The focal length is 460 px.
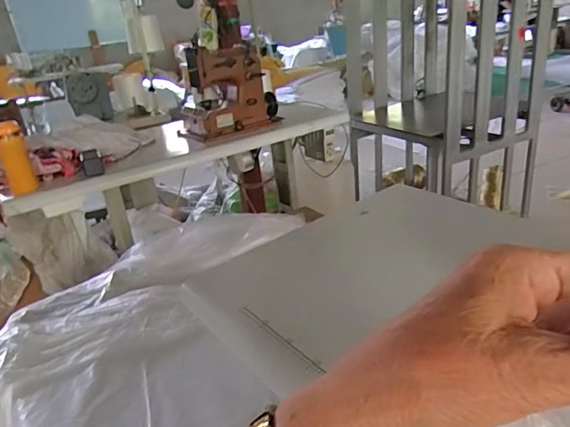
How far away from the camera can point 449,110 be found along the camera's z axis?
1.595 m

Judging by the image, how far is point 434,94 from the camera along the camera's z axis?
2200 mm

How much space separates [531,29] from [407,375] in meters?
1.836

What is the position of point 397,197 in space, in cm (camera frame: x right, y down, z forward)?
(20.7, -3.0, 85.5)

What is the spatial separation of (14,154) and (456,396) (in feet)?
3.952

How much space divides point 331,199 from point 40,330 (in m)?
1.269

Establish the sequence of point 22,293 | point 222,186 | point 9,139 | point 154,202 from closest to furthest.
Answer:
point 9,139
point 22,293
point 154,202
point 222,186

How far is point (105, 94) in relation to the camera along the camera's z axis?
1983 millimetres

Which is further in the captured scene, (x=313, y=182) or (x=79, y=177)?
(x=313, y=182)

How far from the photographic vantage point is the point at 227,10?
1.802 m

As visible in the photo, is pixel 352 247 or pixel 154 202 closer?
pixel 352 247

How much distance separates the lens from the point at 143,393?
84.0 cm

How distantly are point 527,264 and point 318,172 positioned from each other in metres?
1.742

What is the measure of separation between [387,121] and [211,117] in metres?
0.979

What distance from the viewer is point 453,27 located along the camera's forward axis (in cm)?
151.4

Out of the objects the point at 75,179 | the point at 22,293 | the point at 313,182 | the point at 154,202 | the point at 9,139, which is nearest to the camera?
the point at 9,139

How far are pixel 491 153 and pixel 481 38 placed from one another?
449 mm

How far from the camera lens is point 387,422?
0.525ft

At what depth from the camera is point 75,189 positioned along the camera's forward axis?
1253 mm

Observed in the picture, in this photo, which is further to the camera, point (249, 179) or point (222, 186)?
point (222, 186)

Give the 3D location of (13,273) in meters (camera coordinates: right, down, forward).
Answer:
(-0.945, 0.209, 1.612)

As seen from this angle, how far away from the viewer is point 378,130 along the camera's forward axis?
2002 millimetres

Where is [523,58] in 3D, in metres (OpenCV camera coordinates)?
(0.867, -0.563, 1.682)
